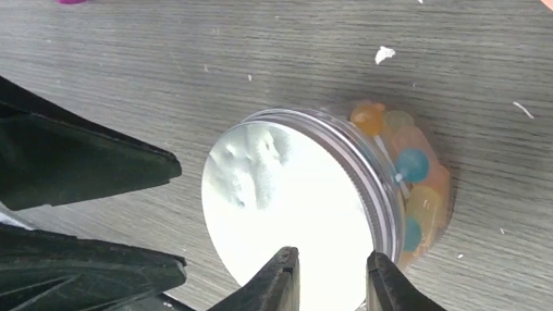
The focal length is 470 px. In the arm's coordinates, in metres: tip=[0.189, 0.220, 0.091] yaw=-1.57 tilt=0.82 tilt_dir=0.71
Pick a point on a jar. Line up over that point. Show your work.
Jar: at (293, 215)
Spot straight below the gripper: (355, 248)
Offset right in the picture ≈ -0.025 m
Offset up in the picture ≈ 0.008 m
Picture right, in the arm's axes = (cos(yaw), sin(yaw)) = (cos(-1.57), sin(-1.57)) = (0.001, -1.000)
Picture up, in the arm's axes = (-sin(yaw), cos(yaw)) = (1.000, 0.001)
Move = offset right × picture right + offset up × picture up = -0.025 × (0.001, -1.000) + 0.008 × (1.000, 0.001) = (0.008, 0.025) m
Goal = tip + move = (0.189, 0.220) + (0.008, 0.025) = (0.197, 0.245) m
Distance to move = √(0.008² + 0.025²) = 0.026 m
Already lined up (within 0.02 m)? 0.026 ≥ 0.02, so no
